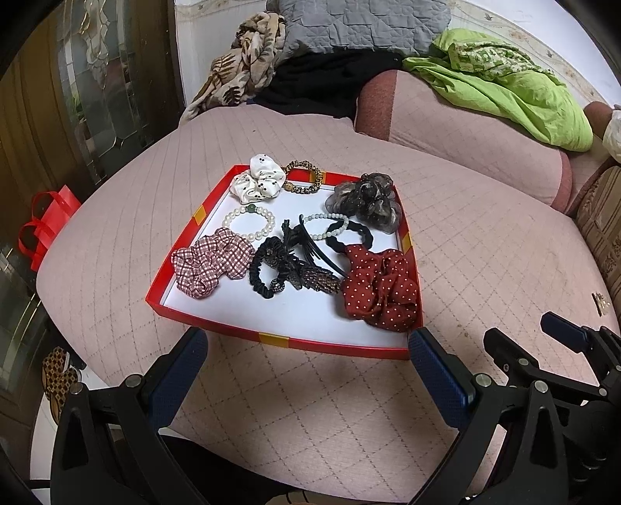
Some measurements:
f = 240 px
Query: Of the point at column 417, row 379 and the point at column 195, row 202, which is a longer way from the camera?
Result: the point at column 195, row 202
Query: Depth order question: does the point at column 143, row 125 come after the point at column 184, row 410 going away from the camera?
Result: yes
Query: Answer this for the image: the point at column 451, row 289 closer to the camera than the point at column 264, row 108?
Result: yes
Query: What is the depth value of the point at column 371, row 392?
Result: about 0.182 metres
